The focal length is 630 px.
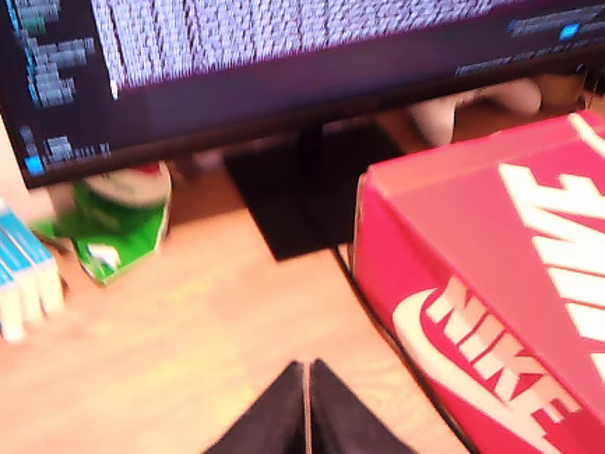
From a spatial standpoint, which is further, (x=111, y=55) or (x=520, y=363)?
(x=111, y=55)

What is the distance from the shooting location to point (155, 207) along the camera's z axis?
1.898ft

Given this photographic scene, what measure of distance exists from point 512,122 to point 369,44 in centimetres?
29.7

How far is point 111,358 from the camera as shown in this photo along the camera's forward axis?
489mm

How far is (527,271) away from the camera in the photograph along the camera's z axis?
0.397 meters

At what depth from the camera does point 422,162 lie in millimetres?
483

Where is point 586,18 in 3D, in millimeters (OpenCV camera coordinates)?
(255, -188, 583)

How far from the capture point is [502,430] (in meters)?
0.393

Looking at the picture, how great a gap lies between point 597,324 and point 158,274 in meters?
0.355

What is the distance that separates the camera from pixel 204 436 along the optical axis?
0.436 metres

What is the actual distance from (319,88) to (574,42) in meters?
0.254

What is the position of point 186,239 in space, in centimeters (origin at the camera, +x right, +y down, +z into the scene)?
(-11.0, 1.2, 59.6)

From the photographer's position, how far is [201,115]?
1.614 feet

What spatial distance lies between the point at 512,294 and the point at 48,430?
32.8 cm

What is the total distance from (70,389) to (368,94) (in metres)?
0.335

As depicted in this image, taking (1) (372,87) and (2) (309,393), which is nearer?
(2) (309,393)

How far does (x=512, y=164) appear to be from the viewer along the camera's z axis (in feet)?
1.593

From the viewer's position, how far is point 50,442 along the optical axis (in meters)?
0.435

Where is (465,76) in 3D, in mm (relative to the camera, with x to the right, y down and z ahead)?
(144, -133, 566)

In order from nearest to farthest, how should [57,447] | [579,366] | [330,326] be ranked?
[579,366] < [57,447] < [330,326]

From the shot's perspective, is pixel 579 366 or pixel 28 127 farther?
pixel 28 127

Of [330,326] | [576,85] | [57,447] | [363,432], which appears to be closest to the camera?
[363,432]

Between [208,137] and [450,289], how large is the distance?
0.736 ft
